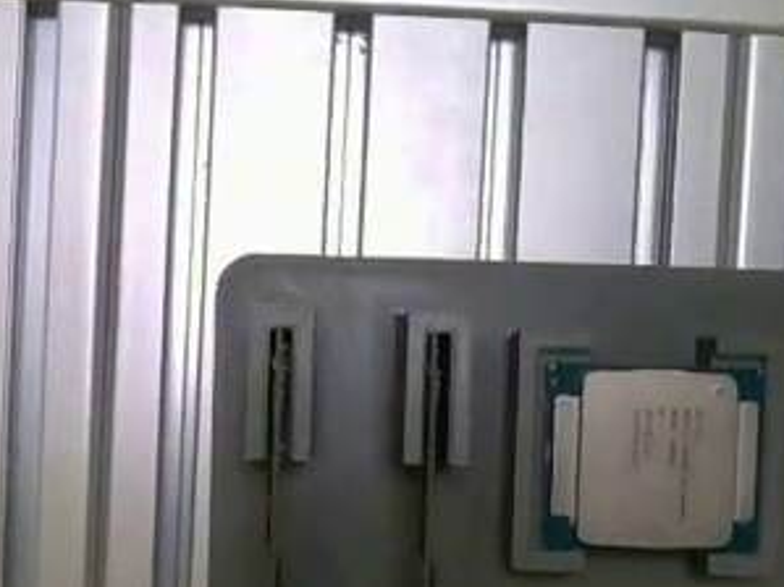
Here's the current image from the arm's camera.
A grasp on the square silver processor requires a jaw opening of about 4 centimetres.
From where the picture was taken, the square silver processor is about 24 centimetres away.
